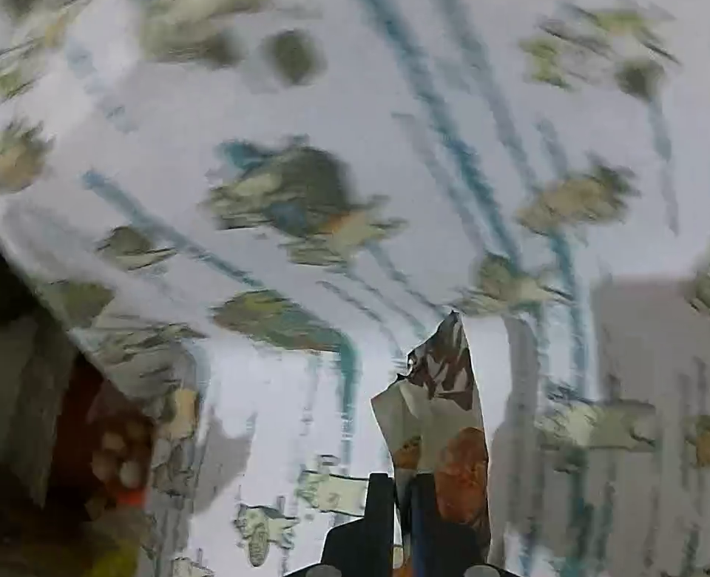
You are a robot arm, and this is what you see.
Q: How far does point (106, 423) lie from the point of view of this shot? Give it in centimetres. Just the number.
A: 53.9
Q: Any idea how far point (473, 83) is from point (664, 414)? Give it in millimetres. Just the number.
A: 143
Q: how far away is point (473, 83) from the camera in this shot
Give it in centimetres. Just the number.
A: 12.1
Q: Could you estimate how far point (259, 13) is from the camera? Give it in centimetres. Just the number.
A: 10.6
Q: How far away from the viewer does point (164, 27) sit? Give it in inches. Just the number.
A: 4.1
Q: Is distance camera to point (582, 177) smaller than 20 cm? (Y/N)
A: Y
